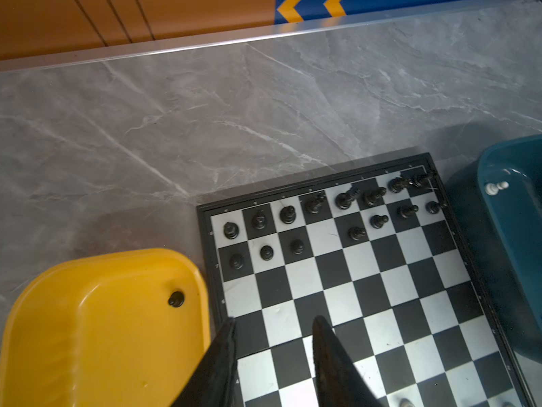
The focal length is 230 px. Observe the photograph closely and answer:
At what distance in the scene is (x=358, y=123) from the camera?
1.102 feet

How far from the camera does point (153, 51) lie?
0.345 m

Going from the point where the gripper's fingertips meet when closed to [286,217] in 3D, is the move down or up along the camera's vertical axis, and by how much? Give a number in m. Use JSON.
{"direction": "up", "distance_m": 0.034}

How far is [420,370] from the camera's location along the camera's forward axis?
24.5 centimetres

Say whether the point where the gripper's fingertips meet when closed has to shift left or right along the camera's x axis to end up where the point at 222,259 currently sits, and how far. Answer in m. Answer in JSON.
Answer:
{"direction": "left", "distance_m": 0.056}

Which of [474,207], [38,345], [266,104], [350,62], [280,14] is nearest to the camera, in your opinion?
[38,345]

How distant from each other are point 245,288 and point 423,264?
0.213m

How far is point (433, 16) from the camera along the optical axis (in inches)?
15.72

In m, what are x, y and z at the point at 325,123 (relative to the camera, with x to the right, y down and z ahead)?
(0.081, -0.110, 0.333)

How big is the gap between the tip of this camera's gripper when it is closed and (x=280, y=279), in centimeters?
16.6

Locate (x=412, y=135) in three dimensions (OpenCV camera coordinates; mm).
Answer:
(213, -96, 337)

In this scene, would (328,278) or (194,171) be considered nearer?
(328,278)

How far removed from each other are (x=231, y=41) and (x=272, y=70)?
0.267 feet

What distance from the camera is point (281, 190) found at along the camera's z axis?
28.3 cm

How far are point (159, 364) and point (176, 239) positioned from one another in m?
0.124

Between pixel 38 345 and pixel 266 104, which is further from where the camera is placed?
pixel 266 104

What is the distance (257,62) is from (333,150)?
0.571 feet

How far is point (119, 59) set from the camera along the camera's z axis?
33.8 cm

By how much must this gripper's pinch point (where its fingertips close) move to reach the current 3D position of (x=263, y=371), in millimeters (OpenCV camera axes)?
(-9, 112, 141)

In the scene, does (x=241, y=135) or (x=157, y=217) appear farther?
(x=241, y=135)

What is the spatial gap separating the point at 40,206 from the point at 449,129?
569 millimetres

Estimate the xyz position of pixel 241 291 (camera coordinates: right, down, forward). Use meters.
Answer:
(-0.032, 0.090, 0.252)

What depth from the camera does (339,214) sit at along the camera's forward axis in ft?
0.917

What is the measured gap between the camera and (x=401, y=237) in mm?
278

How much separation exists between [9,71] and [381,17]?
0.583 meters

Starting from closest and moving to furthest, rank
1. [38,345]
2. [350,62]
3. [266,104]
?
[38,345] < [266,104] < [350,62]

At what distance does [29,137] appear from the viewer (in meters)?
0.301
